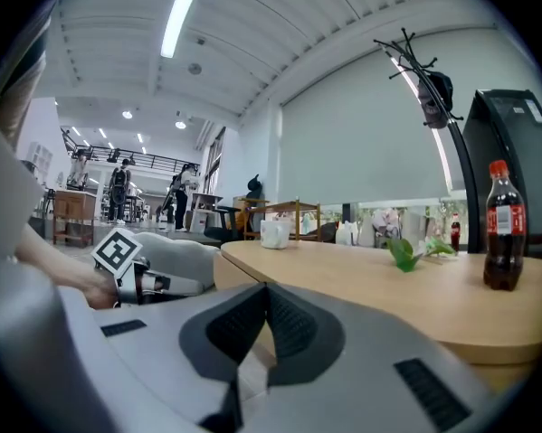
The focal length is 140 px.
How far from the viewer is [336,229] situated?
3.615 ft

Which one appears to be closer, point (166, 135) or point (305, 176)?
point (305, 176)

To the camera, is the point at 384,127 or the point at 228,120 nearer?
the point at 384,127

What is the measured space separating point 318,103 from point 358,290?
7.013 ft

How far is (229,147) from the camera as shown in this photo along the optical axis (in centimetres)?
330.8

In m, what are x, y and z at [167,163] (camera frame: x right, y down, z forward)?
(-6.030, -3.116, 6.540)

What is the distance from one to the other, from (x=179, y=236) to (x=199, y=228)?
0.65m

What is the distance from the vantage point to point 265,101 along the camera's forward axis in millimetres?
2118

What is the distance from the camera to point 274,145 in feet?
6.36

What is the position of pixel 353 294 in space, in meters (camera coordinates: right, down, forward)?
(0.099, 0.094, 0.138)

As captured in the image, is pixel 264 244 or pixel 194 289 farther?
pixel 264 244

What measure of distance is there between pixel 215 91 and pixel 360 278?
11.013 ft

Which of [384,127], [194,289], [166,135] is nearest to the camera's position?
[194,289]

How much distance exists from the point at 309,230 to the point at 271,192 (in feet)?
2.67

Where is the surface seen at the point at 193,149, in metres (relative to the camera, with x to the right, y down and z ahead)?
(-4.648, -4.004, 7.009)

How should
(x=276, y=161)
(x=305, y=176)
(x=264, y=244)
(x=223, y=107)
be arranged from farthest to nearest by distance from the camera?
(x=223, y=107) → (x=276, y=161) → (x=305, y=176) → (x=264, y=244)

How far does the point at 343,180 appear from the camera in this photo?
1.21m

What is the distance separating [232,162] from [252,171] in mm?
1115

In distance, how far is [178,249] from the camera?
0.72m

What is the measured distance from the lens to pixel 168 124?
5.42 meters

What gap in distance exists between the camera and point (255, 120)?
233.1 cm

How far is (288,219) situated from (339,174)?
0.71 m

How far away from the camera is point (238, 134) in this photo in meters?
2.94
